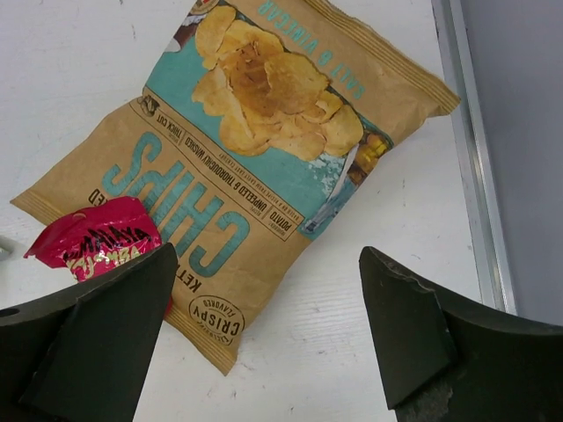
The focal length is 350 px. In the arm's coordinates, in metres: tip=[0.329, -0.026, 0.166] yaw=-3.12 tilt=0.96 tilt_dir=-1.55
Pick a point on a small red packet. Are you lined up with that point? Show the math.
Small red packet: pixel (92, 244)
Where the gripper would land if lowered vertically: (271, 249)
Offset right in the image ≈ -0.125 m
Offset up in the image ≈ 0.002 m
Image right, in the arm's axes = (cos(yaw), sin(yaw)) = (cos(-3.12), sin(-3.12)) = (-1.000, -0.022)
Image up, in the arm's axes = (-sin(yaw), cos(yaw)) = (0.022, -1.000)
Move = offset right × image right + offset up × image up = -0.125 × (-1.000, -0.022) + 0.002 × (0.022, -1.000) = (0.125, 0.001) m
Target = tip + move = (0.329, -0.026) + (0.125, 0.001) = (0.454, -0.025) m
Length of the move = √(0.125² + 0.001²) = 0.125 m
Lined up (within 0.02 m)? 0.125 ≥ 0.02, so no
